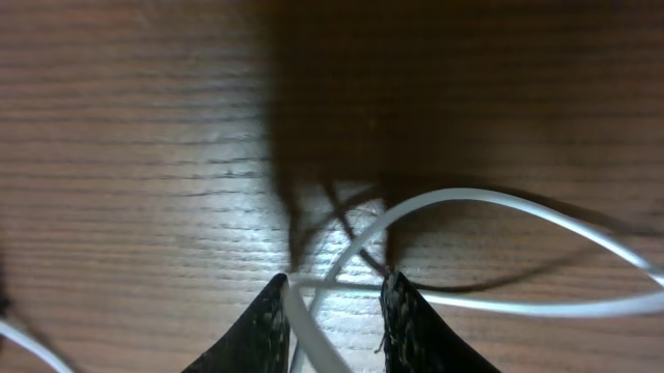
estimated depth of the surface at (191, 312) = 115 mm
depth of the surface at (133, 234) = 103 mm
the surface at (31, 339) depth value = 126 mm
distance camera to the surface at (628, 142) = 83 mm
the surface at (455, 63) distance from lens = 78 mm
Euclidean distance the surface at (31, 339) to the surface at (95, 175) = 82 mm
sensor-to-surface at (463, 214) distance = 93 mm
